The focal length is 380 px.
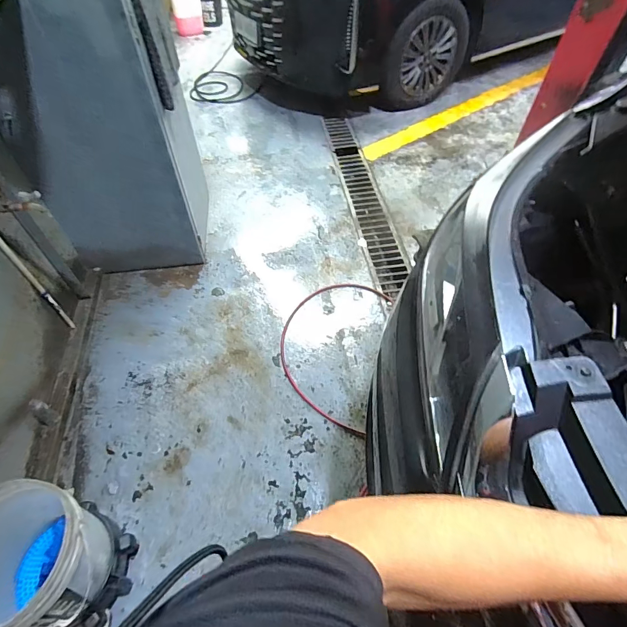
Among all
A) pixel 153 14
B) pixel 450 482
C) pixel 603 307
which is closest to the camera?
pixel 450 482

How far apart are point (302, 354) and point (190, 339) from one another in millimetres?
506

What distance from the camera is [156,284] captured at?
185.9 centimetres

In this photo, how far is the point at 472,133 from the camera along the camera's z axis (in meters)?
2.466

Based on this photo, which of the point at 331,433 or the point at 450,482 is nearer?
the point at 450,482

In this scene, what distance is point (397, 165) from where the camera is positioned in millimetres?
2314

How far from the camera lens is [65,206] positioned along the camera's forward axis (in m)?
1.637

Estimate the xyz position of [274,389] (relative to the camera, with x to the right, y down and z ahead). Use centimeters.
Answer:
(-15.9, 29.7, 153.7)

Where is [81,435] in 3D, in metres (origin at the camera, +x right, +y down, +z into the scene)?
(-0.863, 0.450, 1.398)

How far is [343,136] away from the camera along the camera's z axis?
248.5cm

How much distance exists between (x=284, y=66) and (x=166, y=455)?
2406 millimetres

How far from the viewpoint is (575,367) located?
422mm

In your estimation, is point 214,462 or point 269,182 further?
point 269,182

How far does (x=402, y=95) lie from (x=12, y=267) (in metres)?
2.446

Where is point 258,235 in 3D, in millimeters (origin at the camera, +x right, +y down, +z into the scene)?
(-307, -433, 2062)

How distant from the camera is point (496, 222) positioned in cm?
53.7

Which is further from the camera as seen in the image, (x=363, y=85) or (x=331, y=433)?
(x=363, y=85)

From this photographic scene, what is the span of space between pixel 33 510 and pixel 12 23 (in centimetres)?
139.0

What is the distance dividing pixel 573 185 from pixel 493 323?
32.0cm

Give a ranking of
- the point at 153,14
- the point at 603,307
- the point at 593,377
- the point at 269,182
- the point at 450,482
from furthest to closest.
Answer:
1. the point at 269,182
2. the point at 153,14
3. the point at 603,307
4. the point at 450,482
5. the point at 593,377

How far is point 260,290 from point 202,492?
88.4cm

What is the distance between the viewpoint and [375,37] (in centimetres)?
230.2

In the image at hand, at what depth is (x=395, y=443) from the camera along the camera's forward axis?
0.647 m
